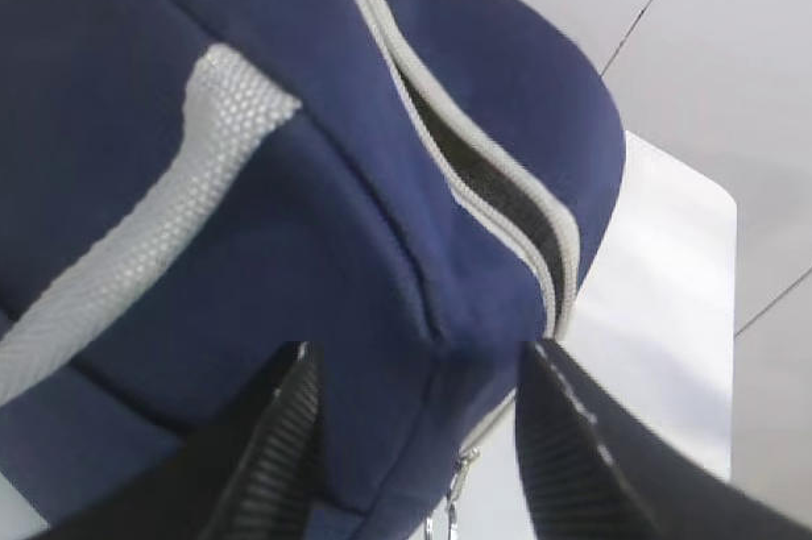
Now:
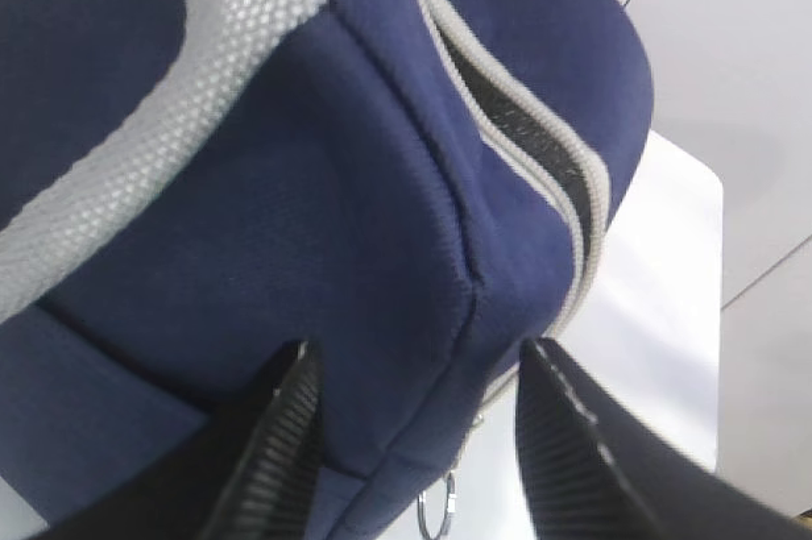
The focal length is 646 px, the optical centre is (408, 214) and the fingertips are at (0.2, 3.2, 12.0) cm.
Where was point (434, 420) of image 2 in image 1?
[417, 462]
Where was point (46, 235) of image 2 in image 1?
[71, 308]
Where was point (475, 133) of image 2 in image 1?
[447, 198]
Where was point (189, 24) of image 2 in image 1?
[186, 127]
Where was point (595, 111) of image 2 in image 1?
[565, 164]
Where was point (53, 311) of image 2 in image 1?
[80, 368]
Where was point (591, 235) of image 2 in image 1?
[563, 282]
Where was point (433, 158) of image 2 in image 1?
[395, 236]
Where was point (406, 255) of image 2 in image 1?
[377, 319]
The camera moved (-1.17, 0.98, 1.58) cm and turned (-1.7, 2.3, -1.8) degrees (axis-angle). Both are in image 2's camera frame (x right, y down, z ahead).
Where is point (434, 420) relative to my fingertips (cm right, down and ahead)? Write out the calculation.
In image 1: (417, 462)
Lens distortion: small
With the camera's turn undone = (417, 462) rotated by (1.7, -2.3, 1.8) degrees = (384, 440)
Parallax in x = 384 - 434 = -50 px
Pixels from centre = 384 - 408 = -24 px
Depth = (focal length * move right - pixels from centre * move ahead) / parallax = (646 * (-1.17) - (-24) * 1.58) / (-50) = (-755.82 - (-37.92)) / (-50) = -717.9 / (-50) = 14.4 cm
Right of the camera = (x - centre x) * depth / focal length = (434 - 408) * 14.4 / 646 = 0.6 cm
Down from the camera = (y - centre y) * depth / focal length = (420 - 214) * 14.4 / 646 = 4.6 cm
From the fingertips = (right, down, depth) - fingertips = (0.6, 4.6, 14.4) - (0.2, 3.2, 12.0) = (0.4, 1.4, 2.4) cm
Between the fingers? no
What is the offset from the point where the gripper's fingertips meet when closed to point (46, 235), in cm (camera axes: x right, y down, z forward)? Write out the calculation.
In image 1: (71, 308)
Lens distortion: small
With the camera's turn undone = (71, 308) rotated by (1.7, -2.3, 1.8) degrees = (36, 279)
Parallax in y = 279 - 235 = 44 px
Pixels from centre = 279 - 214 = 65 px
Depth = (focal length * move down - pixels from centre * move ahead) / parallax = (646 * 0.98 - 65 * 1.58) / 44 = (633.08 - 102.7) / 44 = 530.38 / 44 = 12.1 cm
Right of the camera = (x - centre x) * depth / focal length = (46 - 408) * 12.1 / 646 = -6.8 cm
Down from the camera = (y - centre y) * depth / focal length = (235 - 214) * 12.1 / 646 = 0.4 cm
From the fingertips = (right, down, depth) - fingertips = (-6.8, 0.4, 12.1) - (0.2, 3.2, 12.0) = (-7.0, -2.8, 0.1) cm
Between the fingers? no
